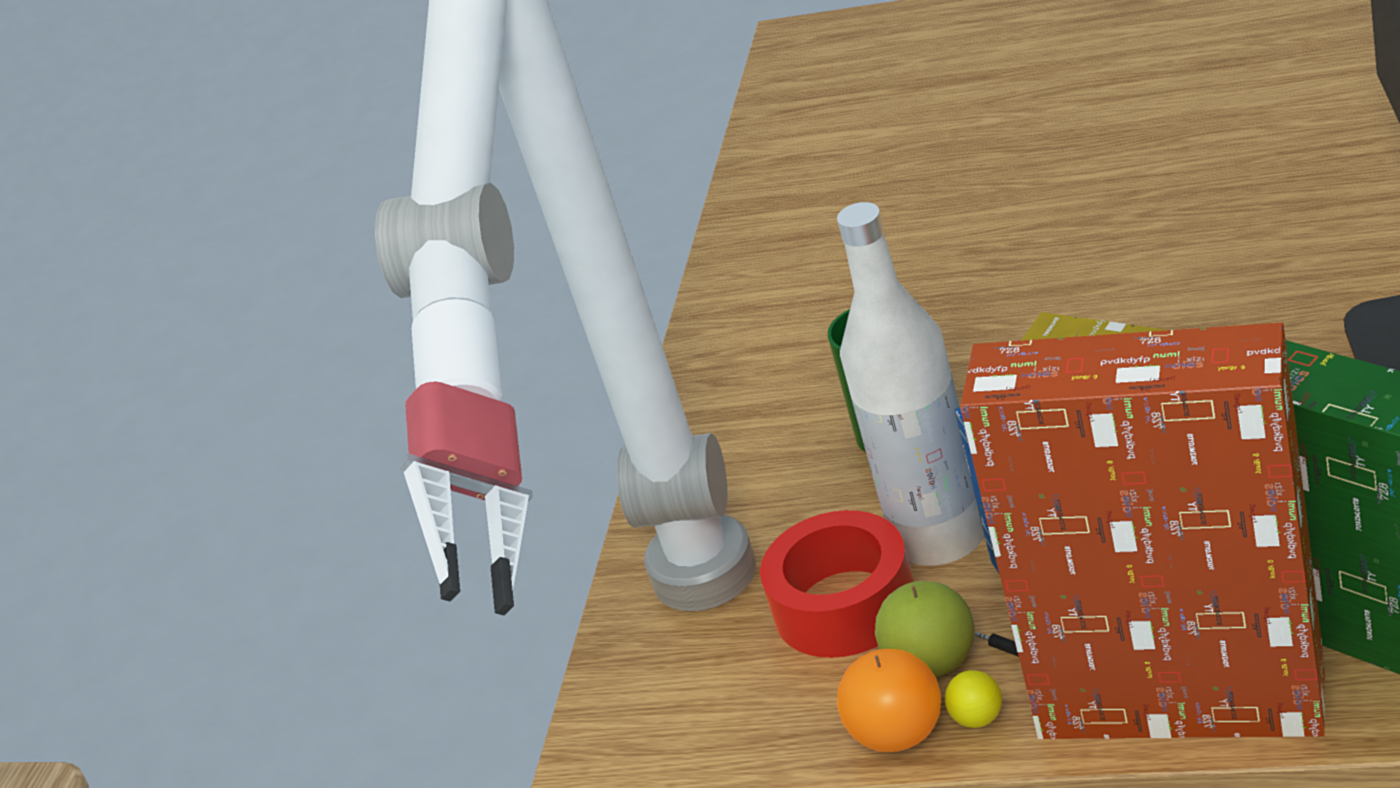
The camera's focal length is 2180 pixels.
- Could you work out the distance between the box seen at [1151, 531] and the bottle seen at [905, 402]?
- 27 centimetres.
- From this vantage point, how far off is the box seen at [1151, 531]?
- 136 centimetres.
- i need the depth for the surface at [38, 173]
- 479 centimetres.
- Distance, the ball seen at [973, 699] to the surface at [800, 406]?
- 43 centimetres.
